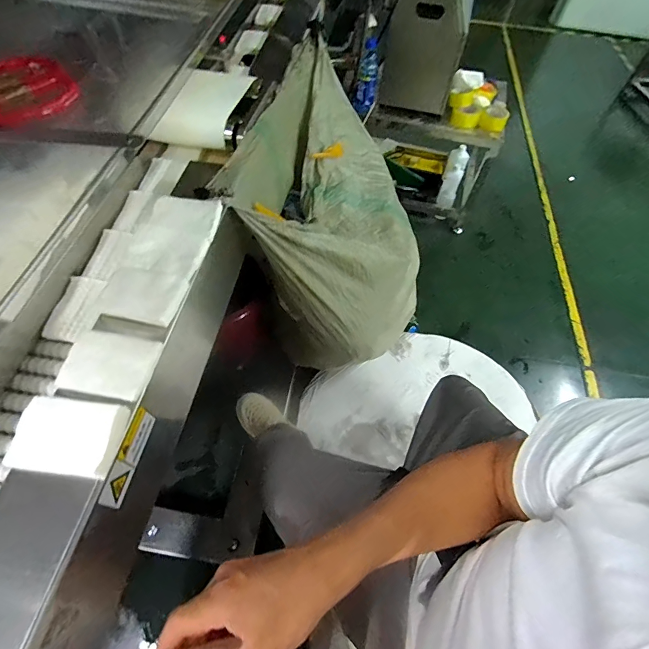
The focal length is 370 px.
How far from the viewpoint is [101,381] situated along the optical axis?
415mm

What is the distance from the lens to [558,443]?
0.326 m

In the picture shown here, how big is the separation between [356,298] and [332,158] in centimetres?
44.2

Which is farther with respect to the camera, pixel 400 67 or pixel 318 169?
pixel 400 67

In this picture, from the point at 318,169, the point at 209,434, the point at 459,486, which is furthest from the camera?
the point at 209,434

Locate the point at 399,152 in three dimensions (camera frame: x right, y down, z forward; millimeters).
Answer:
(406, -936, 2037)

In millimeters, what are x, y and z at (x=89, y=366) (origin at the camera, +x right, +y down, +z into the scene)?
(-268, 47, 427)

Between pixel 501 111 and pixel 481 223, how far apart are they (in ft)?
1.699

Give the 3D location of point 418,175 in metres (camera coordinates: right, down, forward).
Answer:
(0.479, -0.761, 1.912)

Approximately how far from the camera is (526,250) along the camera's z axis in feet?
6.044

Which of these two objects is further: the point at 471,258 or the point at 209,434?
the point at 471,258

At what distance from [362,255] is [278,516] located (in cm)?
57.4

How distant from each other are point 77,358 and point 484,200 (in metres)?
1.959

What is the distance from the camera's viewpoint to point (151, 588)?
115.0cm

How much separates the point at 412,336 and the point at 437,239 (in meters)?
0.609

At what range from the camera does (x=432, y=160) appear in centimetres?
200.1

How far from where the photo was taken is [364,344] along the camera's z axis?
1162 millimetres

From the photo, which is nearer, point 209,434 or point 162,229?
point 162,229

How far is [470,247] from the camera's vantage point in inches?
72.15

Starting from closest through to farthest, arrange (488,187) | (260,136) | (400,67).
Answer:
(260,136)
(400,67)
(488,187)

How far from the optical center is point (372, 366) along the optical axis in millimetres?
1460

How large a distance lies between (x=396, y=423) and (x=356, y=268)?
0.723 m

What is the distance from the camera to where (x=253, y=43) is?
39.72 inches
